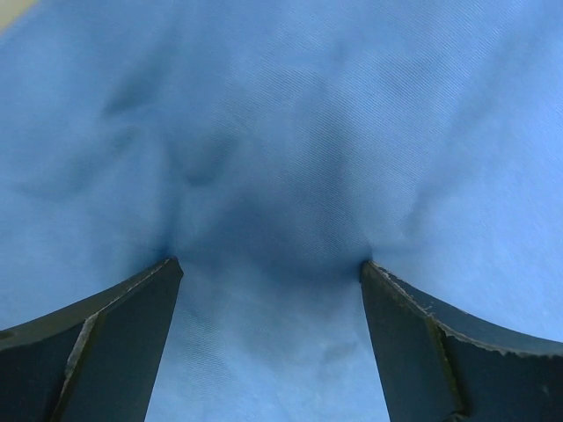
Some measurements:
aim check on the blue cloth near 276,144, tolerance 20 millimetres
Nope.
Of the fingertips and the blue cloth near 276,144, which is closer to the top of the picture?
The blue cloth near 276,144 is closer to the top edge than the fingertips.
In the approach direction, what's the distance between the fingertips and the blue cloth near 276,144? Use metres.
0.034 metres more.
